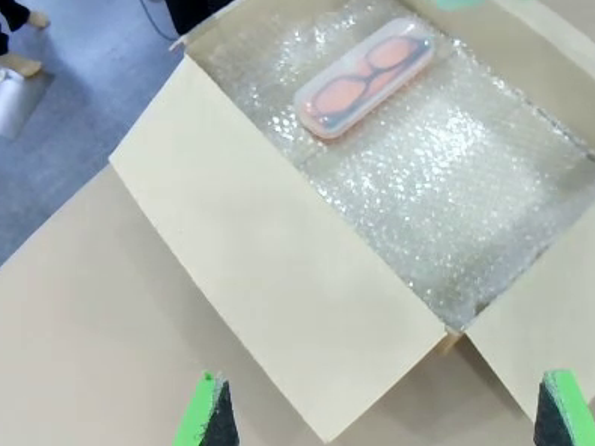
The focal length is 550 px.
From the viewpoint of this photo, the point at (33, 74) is 187.5 cm away.
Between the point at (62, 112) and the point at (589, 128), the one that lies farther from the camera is the point at (62, 112).
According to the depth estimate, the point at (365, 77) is 53.6 cm from the camera.
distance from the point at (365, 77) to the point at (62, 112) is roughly 158.8 cm
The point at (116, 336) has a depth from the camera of 51.0 cm.
